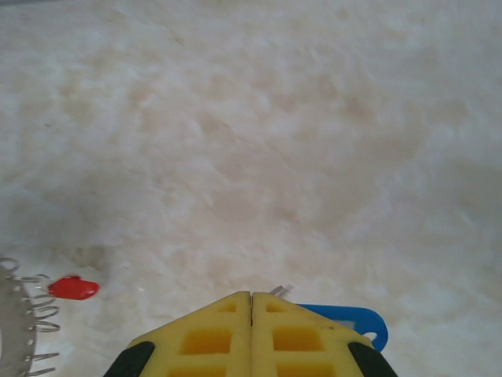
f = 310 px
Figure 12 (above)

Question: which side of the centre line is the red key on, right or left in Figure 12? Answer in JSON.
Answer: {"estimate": "left"}

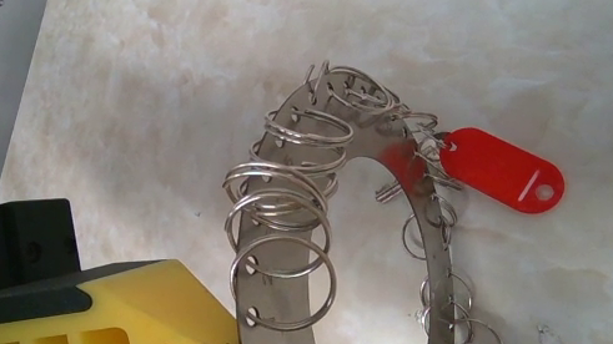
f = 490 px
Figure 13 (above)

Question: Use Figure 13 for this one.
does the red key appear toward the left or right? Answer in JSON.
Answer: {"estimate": "right"}

